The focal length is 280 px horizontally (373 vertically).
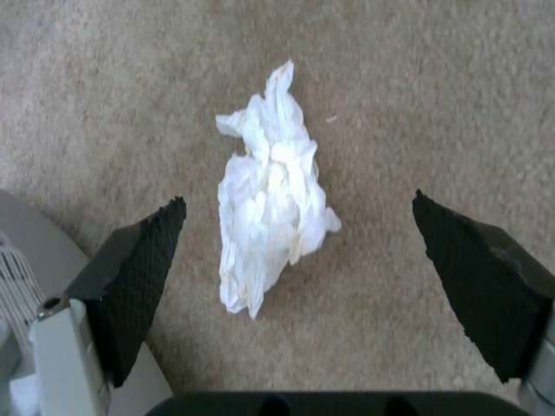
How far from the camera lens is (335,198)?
0.530 ft

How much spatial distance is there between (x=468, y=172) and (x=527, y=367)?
0.082 meters

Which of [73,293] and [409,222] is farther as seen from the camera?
[409,222]

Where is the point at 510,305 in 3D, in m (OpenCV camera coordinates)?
(0.062, 0.020, 0.074)

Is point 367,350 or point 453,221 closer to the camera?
point 453,221

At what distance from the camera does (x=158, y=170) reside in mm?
219

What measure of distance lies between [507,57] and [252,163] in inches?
5.08

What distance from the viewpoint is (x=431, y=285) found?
0.139 m

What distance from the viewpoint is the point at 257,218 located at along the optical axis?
5.81 inches

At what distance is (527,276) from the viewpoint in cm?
7.2

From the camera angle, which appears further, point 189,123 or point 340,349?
point 189,123

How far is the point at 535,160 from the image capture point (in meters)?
0.126

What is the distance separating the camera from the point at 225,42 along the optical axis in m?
0.200

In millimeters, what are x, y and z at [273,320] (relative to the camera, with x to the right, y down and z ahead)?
(-3, 52, 173)

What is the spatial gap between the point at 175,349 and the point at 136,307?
0.436ft

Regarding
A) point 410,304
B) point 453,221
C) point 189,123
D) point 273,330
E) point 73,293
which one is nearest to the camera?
point 73,293

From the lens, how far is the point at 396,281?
14.6 centimetres

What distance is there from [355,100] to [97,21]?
25.2 centimetres

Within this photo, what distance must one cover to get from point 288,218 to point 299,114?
4.4cm

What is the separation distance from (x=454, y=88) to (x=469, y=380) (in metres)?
0.106

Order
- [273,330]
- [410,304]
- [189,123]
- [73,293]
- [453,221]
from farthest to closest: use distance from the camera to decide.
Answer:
[189,123] > [273,330] > [410,304] > [453,221] > [73,293]

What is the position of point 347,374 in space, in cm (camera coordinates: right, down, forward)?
(3.8, 6.8, 15.4)

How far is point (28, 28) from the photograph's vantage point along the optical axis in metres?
0.312
